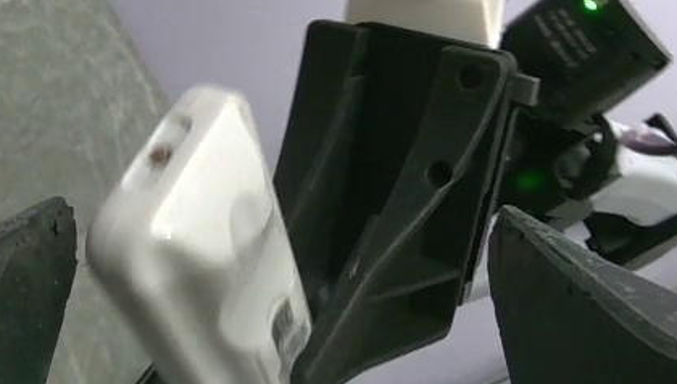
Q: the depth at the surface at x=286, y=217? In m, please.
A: 0.226 meters
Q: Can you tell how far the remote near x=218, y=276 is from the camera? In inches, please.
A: 5.6 inches
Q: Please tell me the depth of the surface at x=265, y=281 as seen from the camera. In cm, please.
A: 16.4 centimeters
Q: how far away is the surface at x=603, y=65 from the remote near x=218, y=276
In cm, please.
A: 20.3 centimeters
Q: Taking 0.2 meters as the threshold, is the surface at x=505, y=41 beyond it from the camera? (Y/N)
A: Y
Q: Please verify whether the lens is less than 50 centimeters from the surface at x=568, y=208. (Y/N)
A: Y
